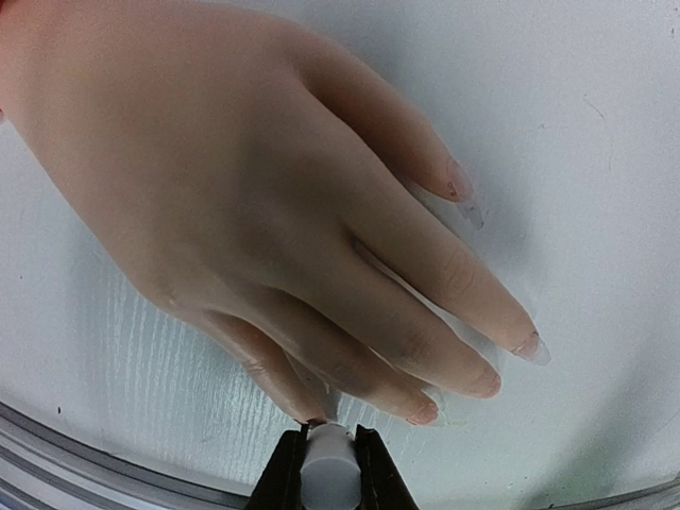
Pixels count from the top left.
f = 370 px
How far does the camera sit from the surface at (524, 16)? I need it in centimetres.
About 11 centimetres.
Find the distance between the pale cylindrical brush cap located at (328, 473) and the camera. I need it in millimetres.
About 71 millimetres.
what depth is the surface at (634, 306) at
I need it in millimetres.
About 129 millimetres.
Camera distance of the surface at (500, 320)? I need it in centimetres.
About 9 centimetres.
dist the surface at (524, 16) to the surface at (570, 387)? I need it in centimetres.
About 16 centimetres.
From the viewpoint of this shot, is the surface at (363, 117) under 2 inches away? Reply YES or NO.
NO.
